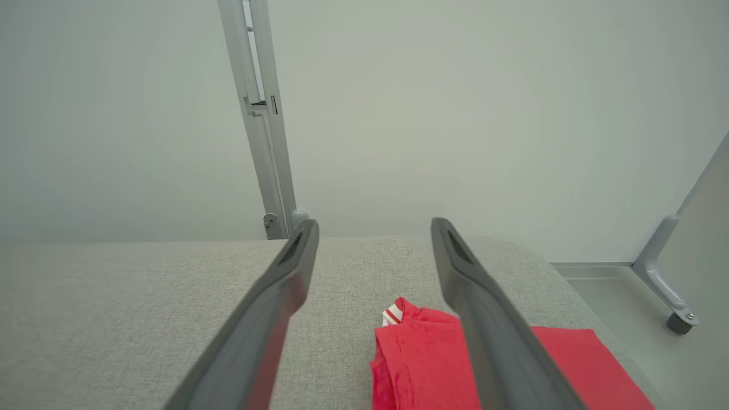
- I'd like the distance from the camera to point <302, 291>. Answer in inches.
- About 3.4 in.
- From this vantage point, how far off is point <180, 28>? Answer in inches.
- About 18.8 in.
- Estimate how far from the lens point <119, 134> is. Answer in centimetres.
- About 56.6 cm.
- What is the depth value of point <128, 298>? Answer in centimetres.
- About 29.0 cm.
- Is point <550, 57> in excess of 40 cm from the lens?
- Yes.
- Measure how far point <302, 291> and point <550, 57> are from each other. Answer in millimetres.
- About 649 mm.
